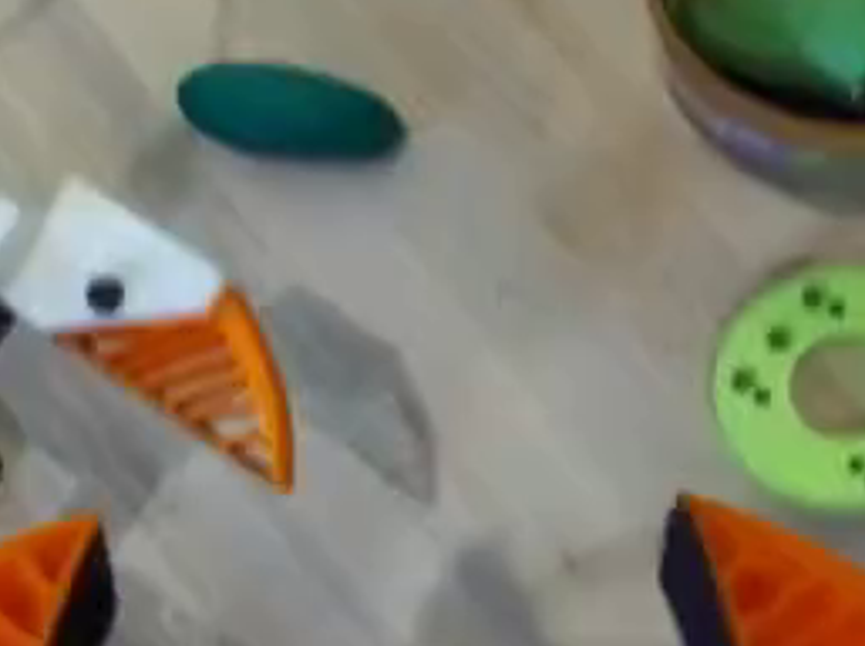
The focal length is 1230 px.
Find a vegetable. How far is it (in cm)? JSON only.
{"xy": [291, 112], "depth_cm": 47.2}
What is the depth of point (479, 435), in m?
0.48
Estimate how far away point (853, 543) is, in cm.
45.2
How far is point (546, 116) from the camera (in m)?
0.48
